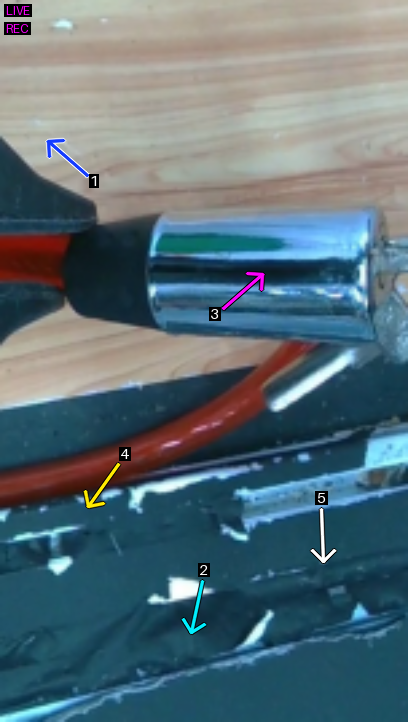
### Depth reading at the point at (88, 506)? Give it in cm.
Somewhere near 23.1 cm.

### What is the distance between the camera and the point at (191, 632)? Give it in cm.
Looks like 23.8 cm.

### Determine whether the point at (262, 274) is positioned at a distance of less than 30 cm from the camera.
yep

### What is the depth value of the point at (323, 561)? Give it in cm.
It's about 25.3 cm away.

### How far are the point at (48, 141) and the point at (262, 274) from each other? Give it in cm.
That's roughly 14.9 cm.

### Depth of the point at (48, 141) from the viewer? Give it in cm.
It's 22.9 cm away.

